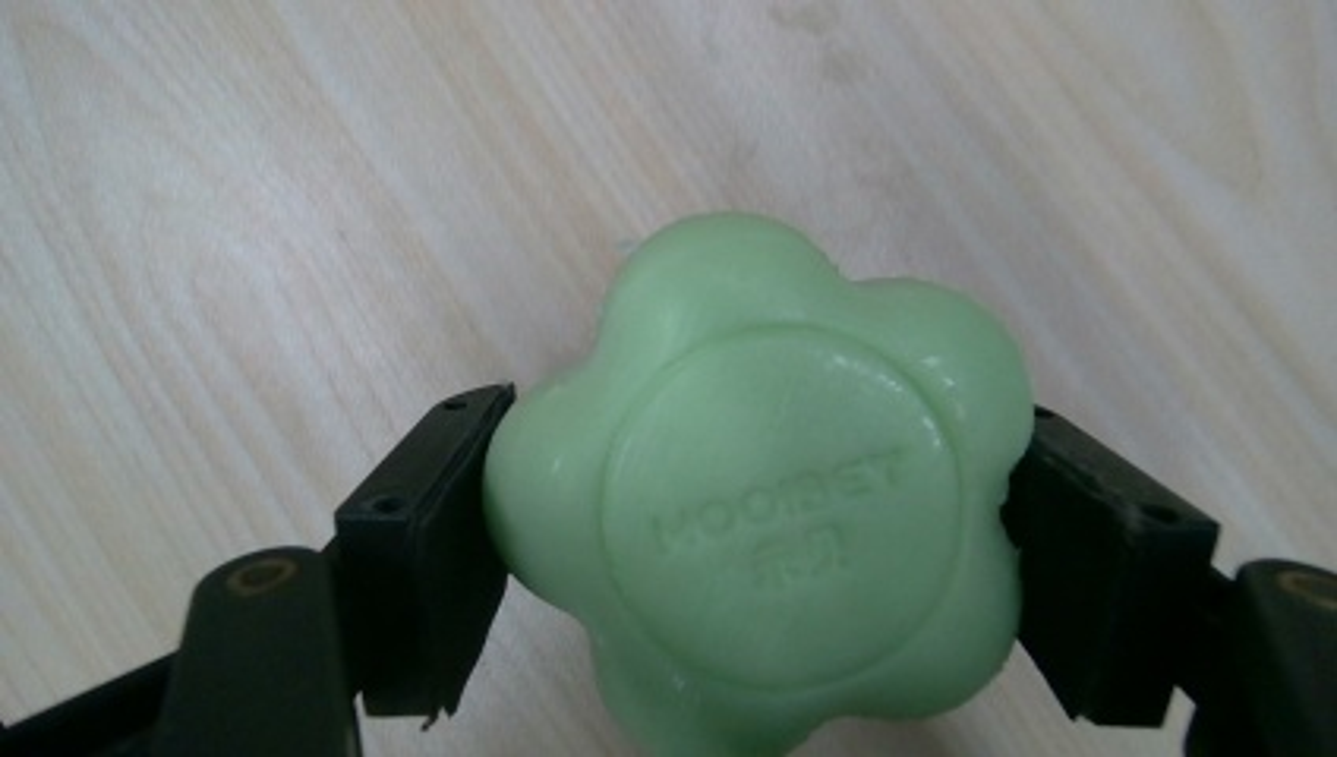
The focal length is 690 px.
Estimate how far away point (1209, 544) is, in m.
0.064
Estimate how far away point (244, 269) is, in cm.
12.1
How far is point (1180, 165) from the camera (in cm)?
12.5
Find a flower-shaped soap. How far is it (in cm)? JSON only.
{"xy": [745, 487], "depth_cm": 6.9}
